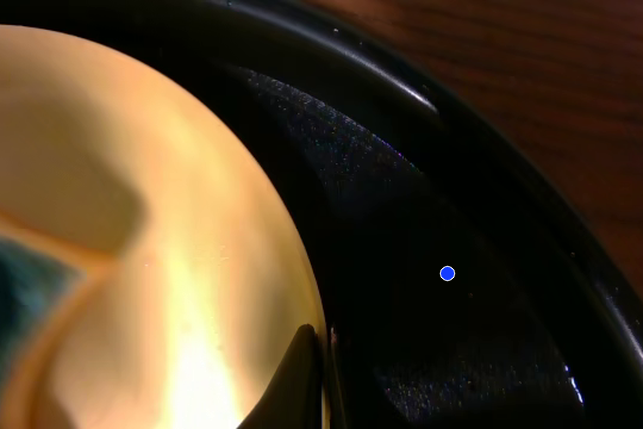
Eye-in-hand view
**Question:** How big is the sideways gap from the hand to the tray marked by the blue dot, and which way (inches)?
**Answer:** 1.6 inches to the right

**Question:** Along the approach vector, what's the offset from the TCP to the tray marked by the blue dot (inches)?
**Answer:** roughly 1.0 inches

